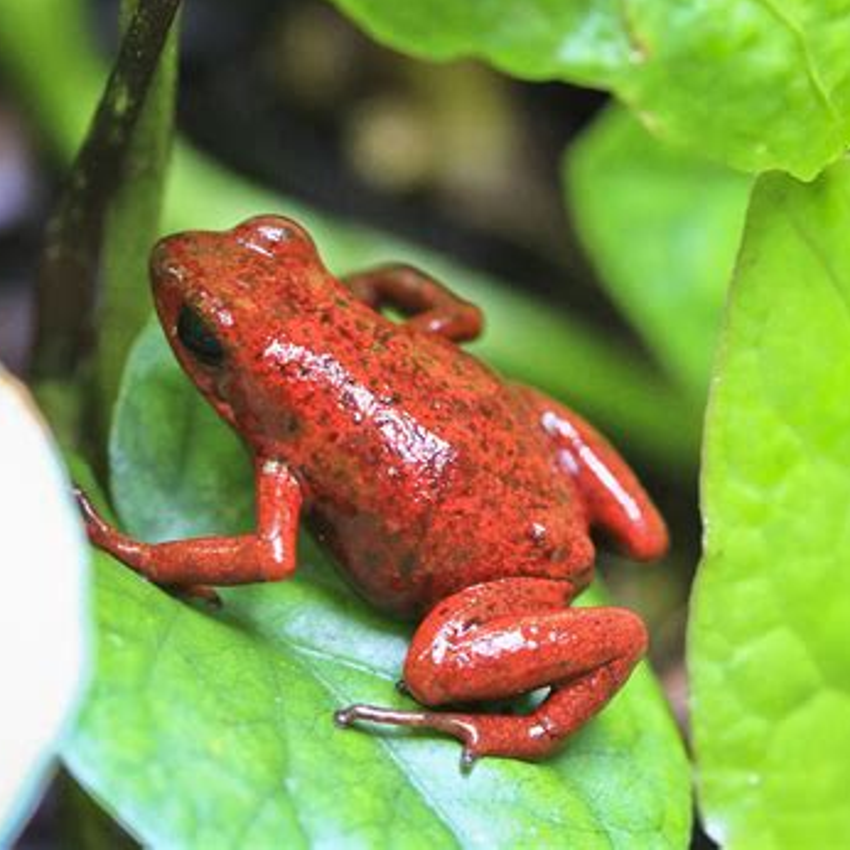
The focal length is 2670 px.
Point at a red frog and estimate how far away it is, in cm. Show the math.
Pixel: (404, 482)
Edge pixels: (168, 237), (610, 694)
Size in the image = √((610 - 168)² + (694 - 237)²) = 636 px
True size ≈ 2.2 cm
Depth = focal length · true size / size in the image = 2670 · 2.2 / 636 = 9.2 cm
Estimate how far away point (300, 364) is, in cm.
9.3
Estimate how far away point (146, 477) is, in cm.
9.3
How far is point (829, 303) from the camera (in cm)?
9.4
